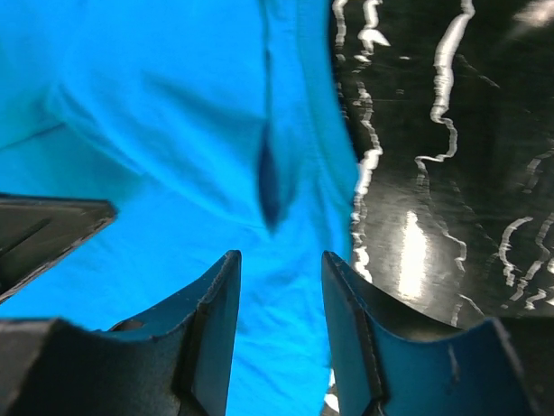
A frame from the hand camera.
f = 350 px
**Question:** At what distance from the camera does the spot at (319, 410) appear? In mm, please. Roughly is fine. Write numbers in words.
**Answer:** Two hundred seventy-six millimetres.

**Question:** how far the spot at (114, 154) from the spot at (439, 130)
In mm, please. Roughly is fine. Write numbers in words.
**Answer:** Two hundred sixteen millimetres.

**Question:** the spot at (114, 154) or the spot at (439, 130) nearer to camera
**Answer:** The spot at (439, 130).

